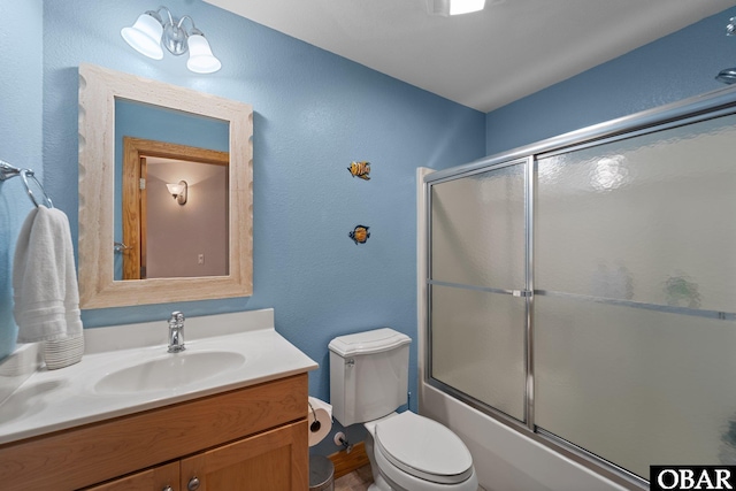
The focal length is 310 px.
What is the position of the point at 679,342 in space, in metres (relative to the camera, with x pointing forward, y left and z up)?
(1.10, -1.12, -0.35)

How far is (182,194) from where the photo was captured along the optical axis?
134cm

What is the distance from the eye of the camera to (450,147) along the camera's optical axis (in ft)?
7.46

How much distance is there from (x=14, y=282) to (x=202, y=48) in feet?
3.42

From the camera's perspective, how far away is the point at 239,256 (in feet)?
4.67

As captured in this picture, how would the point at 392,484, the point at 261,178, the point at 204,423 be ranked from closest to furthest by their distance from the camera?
the point at 204,423, the point at 392,484, the point at 261,178

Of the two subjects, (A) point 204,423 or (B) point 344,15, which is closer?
(A) point 204,423

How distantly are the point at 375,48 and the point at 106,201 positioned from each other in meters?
1.48

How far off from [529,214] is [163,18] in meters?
1.82

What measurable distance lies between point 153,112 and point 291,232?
2.49 ft

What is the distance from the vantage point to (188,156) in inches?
53.1

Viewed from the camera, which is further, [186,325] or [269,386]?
[186,325]

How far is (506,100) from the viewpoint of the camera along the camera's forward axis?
2.31m

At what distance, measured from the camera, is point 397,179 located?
198 cm

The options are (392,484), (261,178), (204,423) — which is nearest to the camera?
(204,423)

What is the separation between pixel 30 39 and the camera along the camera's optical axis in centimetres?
101

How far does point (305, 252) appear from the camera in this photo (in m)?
1.62

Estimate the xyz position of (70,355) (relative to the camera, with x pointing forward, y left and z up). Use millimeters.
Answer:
(1053, 1019, -379)

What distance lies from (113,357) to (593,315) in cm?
192

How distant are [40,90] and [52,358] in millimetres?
926

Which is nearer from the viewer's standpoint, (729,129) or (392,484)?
(729,129)

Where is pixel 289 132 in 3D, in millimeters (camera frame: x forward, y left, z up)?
(1579, 405, 580)

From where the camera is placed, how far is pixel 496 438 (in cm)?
161
